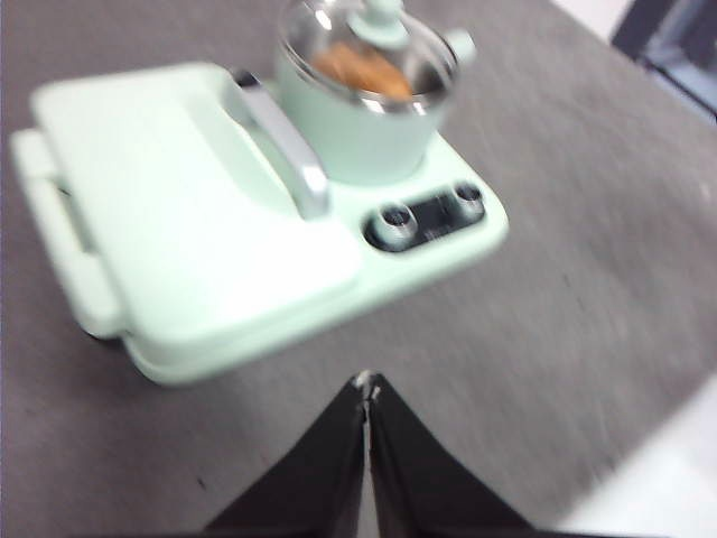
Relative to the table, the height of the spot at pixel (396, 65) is 14 centimeters.
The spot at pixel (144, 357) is 6 centimeters above the table.
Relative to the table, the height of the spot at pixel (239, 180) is 9 centimeters.
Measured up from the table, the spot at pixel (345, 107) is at 13 centimeters.
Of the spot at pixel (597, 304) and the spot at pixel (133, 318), the spot at pixel (597, 304) is lower.
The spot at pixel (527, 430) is 0 centimeters above the table.
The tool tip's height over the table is 26 centimeters.
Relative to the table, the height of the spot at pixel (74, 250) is 7 centimeters.
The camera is 37 centimeters above the table.
